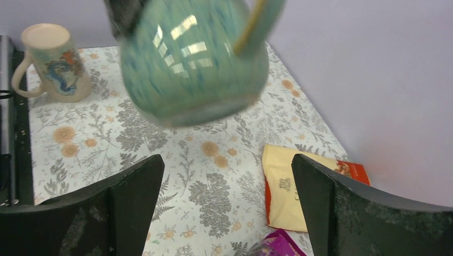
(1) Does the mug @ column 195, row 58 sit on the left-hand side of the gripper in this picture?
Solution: Yes.
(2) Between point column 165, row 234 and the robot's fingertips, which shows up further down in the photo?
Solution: Point column 165, row 234.
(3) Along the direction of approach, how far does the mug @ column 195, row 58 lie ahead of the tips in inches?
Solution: 1.3 inches.
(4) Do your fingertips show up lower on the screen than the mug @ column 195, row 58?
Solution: Yes.
